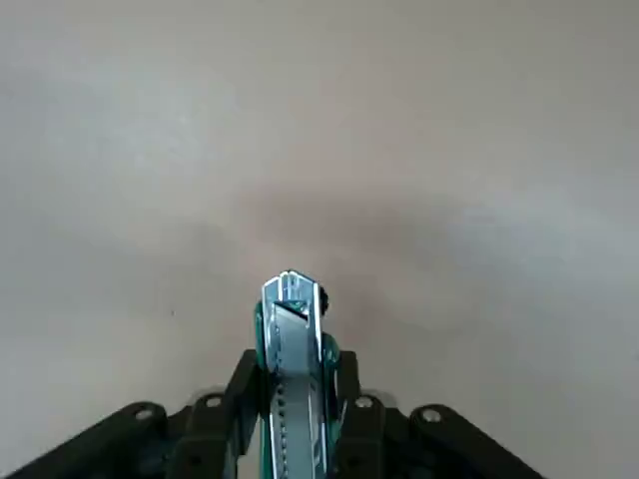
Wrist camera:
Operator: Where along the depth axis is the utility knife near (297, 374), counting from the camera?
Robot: 13.6 cm, roughly.
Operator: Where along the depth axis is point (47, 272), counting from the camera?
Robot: 21.9 cm, roughly.
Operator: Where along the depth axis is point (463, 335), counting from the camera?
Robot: 24.1 cm, roughly.
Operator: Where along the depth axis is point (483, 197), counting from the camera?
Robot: 22.7 cm, roughly.
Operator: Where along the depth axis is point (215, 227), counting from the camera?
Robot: 22.1 cm, roughly.
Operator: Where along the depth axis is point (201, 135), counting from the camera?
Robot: 21.2 cm, roughly.
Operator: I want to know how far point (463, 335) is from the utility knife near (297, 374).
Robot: Close to 14.4 cm.
